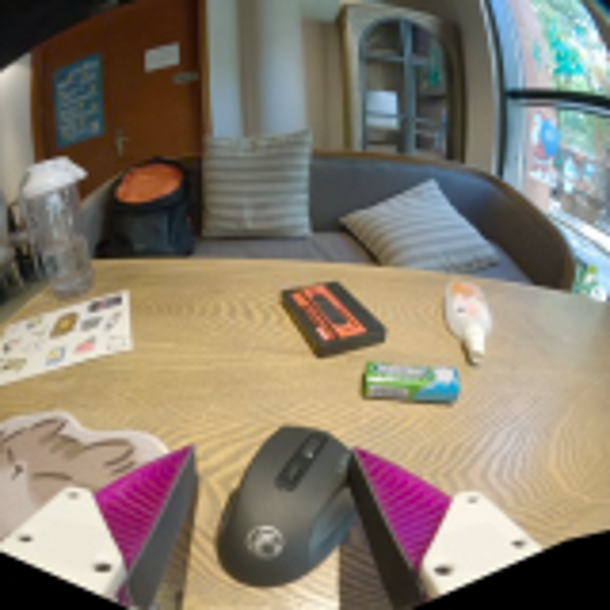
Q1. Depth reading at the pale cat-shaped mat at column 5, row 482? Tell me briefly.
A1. Close to 0.159m.

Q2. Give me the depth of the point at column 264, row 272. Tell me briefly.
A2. Around 0.497m.

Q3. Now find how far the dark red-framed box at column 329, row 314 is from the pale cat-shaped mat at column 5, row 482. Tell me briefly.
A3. ~0.374m

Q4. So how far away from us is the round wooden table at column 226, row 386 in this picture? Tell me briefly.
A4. It's about 0.290m away.

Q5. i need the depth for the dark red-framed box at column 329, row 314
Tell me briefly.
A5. It's about 0.370m away.

